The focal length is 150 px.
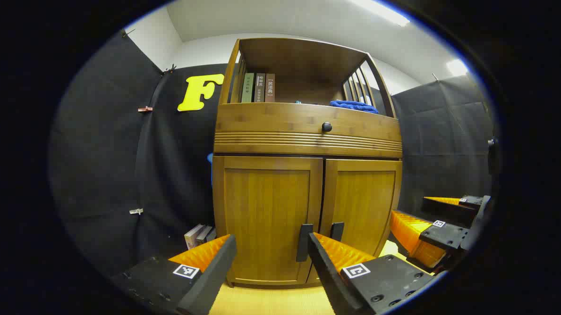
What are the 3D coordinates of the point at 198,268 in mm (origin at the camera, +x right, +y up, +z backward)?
(-55, -86, -65)

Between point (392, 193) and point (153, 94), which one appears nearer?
point (392, 193)

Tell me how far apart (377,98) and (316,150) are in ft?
3.718

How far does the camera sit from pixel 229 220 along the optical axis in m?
0.351

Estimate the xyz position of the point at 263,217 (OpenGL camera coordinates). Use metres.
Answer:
(-0.043, -0.176, -0.362)

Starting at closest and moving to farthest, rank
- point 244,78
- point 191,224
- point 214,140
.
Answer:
1. point 214,140
2. point 244,78
3. point 191,224

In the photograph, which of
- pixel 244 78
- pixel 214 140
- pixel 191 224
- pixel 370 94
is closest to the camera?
pixel 214 140

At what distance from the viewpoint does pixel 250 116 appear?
14.86 inches

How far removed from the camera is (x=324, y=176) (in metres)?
0.383

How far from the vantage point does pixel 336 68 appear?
65.9cm

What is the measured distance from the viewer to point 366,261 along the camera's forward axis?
7.0 centimetres

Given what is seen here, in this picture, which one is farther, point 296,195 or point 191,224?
point 191,224

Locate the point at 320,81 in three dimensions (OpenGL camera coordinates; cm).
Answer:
(25.9, 55.0, -82.4)

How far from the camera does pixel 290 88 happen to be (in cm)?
80.1

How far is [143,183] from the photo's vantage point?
620 millimetres

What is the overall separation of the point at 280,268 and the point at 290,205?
0.258 meters

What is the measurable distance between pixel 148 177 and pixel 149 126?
0.368 m

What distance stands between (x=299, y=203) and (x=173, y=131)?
0.847m

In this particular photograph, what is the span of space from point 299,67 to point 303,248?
0.923 m

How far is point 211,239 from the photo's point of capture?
0.466 metres

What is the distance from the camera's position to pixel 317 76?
777 millimetres

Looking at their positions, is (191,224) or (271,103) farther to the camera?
(191,224)

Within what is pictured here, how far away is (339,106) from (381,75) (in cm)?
28.0
